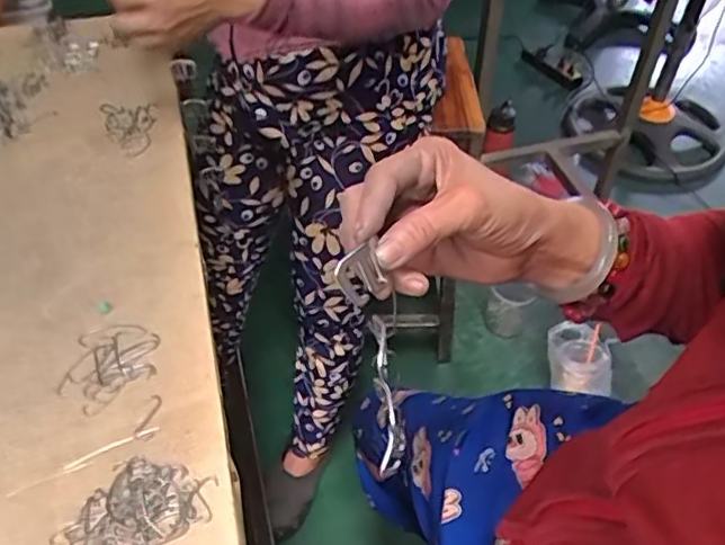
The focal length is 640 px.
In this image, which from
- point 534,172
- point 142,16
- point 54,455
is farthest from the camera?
point 534,172

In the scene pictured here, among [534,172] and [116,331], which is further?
[534,172]

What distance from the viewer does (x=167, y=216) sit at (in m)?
0.64

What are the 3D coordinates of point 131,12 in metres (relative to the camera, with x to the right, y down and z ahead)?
(-0.237, -0.265, 0.657)

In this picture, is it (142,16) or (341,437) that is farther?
(341,437)

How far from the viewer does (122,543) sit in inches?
15.87

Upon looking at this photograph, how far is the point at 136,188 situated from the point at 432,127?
1.718ft

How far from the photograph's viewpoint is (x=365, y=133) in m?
0.92

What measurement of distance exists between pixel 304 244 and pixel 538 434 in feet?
1.76

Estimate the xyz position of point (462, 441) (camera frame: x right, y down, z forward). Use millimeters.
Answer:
(89, 151, 575)

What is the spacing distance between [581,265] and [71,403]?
14.77 inches

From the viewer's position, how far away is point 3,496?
429 mm

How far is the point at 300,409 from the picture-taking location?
46.76 inches

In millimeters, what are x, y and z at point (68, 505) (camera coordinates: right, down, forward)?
(-193, 153, 422)

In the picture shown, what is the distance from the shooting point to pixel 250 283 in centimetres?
117.9

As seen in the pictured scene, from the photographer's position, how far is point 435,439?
0.63 meters

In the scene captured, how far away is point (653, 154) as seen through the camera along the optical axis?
2111mm

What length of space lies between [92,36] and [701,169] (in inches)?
76.25

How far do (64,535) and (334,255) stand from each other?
0.62 meters

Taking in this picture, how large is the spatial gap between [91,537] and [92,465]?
0.05 metres

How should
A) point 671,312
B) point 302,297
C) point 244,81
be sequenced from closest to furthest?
point 671,312 → point 244,81 → point 302,297

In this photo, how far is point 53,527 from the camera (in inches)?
16.27

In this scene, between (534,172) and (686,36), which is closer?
(534,172)
